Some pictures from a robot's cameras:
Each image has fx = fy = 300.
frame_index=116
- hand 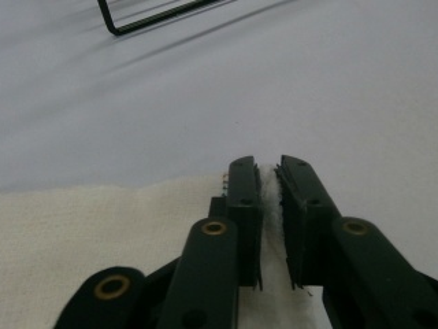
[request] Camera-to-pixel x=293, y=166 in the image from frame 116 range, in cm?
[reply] 9.4 centimetres
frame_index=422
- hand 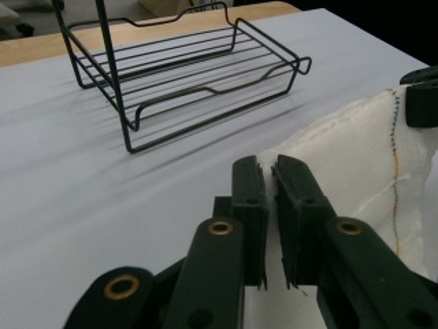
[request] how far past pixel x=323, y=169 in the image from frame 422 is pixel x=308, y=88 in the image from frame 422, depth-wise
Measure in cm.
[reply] 24.2 centimetres
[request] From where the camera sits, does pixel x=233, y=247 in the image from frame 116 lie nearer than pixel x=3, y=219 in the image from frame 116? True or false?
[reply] True
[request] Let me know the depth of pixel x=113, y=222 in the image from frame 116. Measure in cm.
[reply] 9.9 centimetres
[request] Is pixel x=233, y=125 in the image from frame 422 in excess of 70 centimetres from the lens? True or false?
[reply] False
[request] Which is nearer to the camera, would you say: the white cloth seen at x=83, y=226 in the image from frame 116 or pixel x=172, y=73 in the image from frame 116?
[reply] The white cloth seen at x=83, y=226 in the image from frame 116
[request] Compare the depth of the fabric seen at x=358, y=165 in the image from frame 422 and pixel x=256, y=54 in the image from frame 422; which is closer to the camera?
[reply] The fabric seen at x=358, y=165 in the image from frame 422
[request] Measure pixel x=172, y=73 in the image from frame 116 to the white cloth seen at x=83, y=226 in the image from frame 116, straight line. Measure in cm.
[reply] 10.6 centimetres
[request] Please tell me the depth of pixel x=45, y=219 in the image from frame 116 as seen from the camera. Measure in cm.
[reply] 9.8 centimetres
